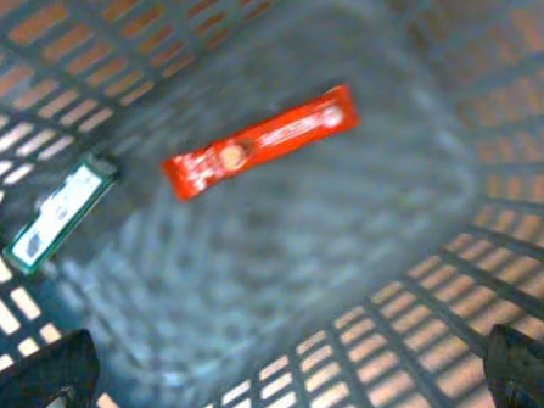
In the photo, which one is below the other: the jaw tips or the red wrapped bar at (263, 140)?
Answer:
The jaw tips appear below the red wrapped bar at (263, 140) in the photo.
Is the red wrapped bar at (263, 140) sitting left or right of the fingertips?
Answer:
I'd say left.
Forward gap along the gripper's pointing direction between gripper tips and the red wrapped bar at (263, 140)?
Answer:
That'd be 23.2 cm.
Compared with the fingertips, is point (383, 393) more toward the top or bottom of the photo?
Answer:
Point (383, 393) is nearer the bottom of the photo than the fingertips.
